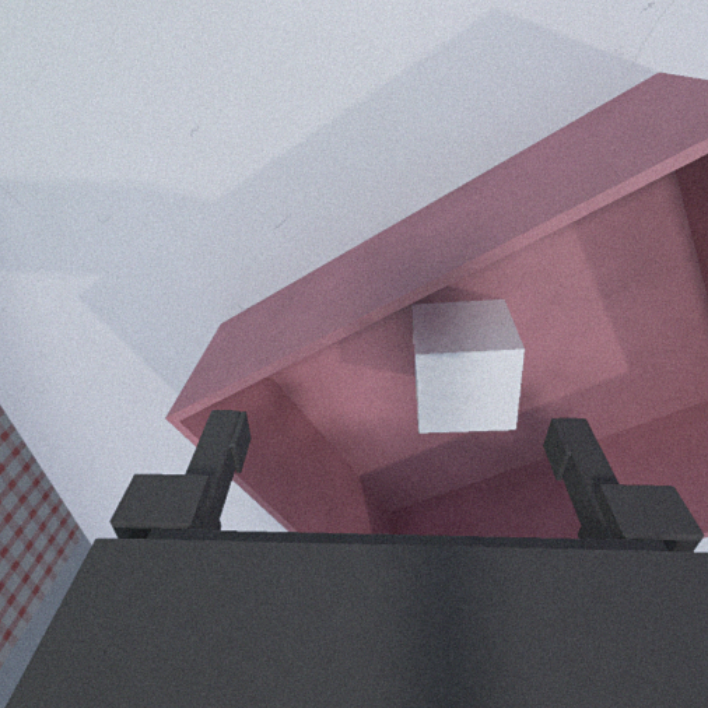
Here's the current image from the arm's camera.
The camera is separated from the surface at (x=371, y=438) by 293 mm.
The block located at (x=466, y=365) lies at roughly 203 mm from the camera.
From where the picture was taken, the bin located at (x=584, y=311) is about 235 mm away.
